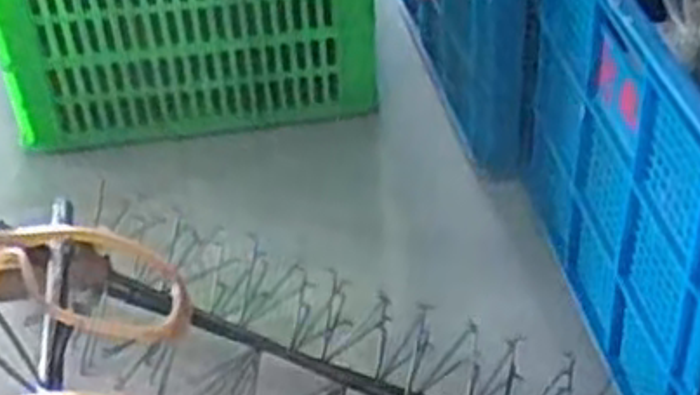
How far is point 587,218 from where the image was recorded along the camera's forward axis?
111.1 centimetres

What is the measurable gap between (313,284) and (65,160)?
15.42 inches

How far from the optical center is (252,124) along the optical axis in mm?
1501

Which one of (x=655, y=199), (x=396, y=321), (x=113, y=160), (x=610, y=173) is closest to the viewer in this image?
(x=655, y=199)

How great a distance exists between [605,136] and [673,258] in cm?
17.0

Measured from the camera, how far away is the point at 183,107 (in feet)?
4.808

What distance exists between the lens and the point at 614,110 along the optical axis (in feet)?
3.283

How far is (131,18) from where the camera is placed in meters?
1.363

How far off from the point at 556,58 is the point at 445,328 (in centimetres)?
28.5

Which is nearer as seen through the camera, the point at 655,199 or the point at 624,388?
the point at 655,199

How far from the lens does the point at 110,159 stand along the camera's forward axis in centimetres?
140.9

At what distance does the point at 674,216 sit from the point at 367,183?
604mm

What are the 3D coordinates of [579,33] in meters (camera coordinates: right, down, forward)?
(0.210, -0.149, 1.028)

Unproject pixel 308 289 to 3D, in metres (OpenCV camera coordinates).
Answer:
(-0.043, 0.095, 1.196)

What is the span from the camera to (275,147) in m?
1.429

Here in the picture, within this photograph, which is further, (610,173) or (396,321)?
(396,321)

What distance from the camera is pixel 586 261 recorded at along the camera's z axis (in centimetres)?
111.6

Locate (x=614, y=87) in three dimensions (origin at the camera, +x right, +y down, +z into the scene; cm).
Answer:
(23.4, -9.7, 99.4)

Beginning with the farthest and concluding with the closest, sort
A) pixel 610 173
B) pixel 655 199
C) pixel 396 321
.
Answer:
pixel 396 321
pixel 610 173
pixel 655 199

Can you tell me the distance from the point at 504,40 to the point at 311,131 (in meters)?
0.270

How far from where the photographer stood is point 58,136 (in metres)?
1.457

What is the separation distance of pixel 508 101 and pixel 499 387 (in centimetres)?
42.9
